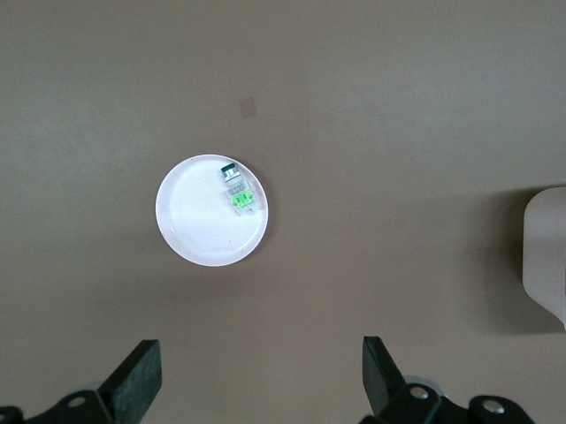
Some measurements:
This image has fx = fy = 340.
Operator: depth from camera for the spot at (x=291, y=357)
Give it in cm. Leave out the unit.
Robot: 61.2
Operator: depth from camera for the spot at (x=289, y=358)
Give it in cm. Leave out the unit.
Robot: 61.2
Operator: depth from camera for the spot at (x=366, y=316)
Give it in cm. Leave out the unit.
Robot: 59.6
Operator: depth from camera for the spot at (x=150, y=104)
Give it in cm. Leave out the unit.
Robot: 55.2
